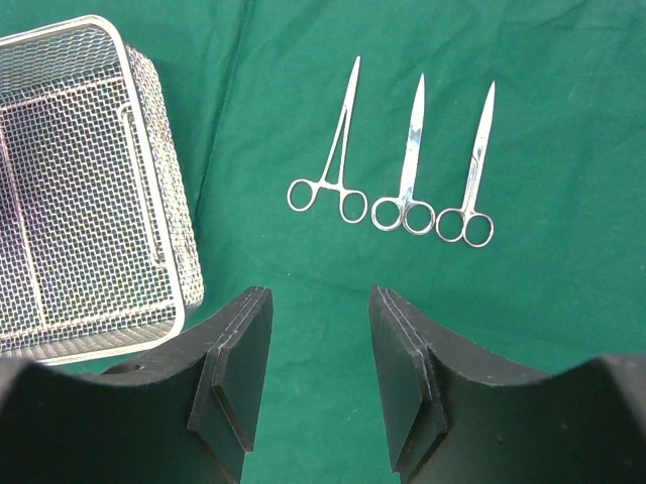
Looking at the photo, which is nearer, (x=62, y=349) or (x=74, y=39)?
(x=74, y=39)

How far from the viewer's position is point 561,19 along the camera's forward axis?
322 mm

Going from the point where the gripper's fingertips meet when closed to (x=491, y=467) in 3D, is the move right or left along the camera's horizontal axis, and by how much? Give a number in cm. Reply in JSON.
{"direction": "right", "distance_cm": 2.6}

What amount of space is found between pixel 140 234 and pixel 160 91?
128mm

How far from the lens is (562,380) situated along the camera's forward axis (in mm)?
38

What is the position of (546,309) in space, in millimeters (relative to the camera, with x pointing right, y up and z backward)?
(191, -58, -333)

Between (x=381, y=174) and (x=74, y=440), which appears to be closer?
(x=74, y=440)

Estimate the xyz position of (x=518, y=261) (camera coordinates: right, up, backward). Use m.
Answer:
(0.166, -0.018, -0.333)

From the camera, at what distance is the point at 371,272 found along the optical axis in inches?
13.54

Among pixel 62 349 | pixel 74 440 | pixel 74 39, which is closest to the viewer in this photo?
pixel 74 440

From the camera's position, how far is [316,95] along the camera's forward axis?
0.34 meters

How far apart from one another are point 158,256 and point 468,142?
0.27 meters

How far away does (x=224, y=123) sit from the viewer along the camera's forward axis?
35.0 centimetres

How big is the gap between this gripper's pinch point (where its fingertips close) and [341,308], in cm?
20.3

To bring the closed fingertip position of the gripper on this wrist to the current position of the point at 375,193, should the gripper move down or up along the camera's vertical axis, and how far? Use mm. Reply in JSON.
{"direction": "up", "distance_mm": 59}

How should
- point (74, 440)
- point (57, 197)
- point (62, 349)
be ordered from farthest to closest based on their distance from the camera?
point (57, 197) > point (62, 349) > point (74, 440)

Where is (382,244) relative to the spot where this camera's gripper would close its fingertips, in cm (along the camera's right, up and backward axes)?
(5.5, 1.5, -19.3)

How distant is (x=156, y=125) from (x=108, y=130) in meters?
0.08

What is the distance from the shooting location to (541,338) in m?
0.33

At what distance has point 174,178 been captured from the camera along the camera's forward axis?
1.076 ft

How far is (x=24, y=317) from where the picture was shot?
1.221ft

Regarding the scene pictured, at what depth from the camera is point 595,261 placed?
12.92 inches

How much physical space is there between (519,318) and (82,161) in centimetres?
41.2

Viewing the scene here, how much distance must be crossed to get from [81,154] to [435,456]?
1.293 ft

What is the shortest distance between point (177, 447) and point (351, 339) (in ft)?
0.96

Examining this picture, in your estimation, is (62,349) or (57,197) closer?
(62,349)

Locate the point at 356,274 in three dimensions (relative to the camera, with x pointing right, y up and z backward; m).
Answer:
(0.031, -0.030, -0.345)
